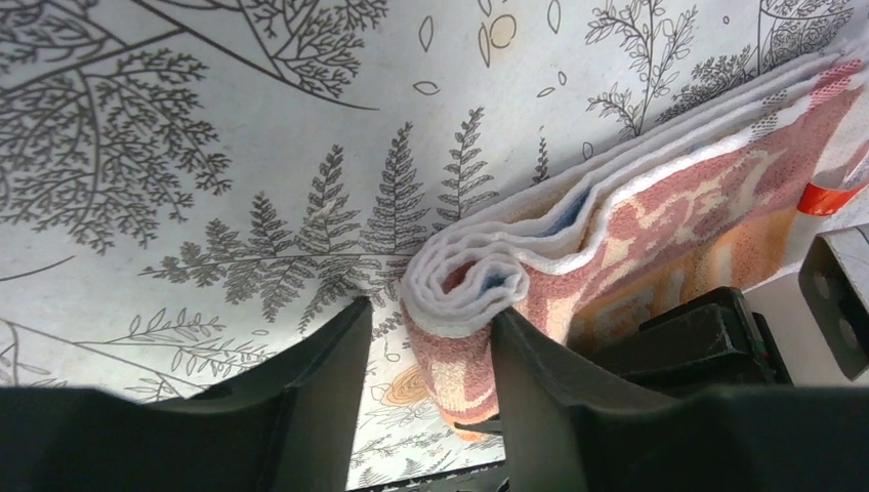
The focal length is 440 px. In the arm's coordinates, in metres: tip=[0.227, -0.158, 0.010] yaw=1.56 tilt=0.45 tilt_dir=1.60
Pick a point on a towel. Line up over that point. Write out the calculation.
Towel: at (668, 220)
Where the gripper would land: (428, 308)
Gap right in the image ≈ 0.097 m
Gap up in the image ≈ 0.007 m
Image right, in the arm's axes = (cos(yaw), sin(yaw)) = (cos(1.56), sin(1.56)) = (0.011, 1.000)
Image up, in the arm's axes = (-sin(yaw), cos(yaw)) = (-1.000, 0.011)
Move = gap right · image right + gap up · image up = 0.097 · (0.011, 1.000) + 0.007 · (-1.000, 0.011) = (-0.006, 0.097) m
New position = tip + move = (0.227, -0.158) + (-0.006, 0.097) = (0.221, -0.061) m
Distance to move = √((-0.006)² + 0.097²) = 0.097 m
Already lined up (within 0.02 m)? 0.097 ≥ 0.02, so no
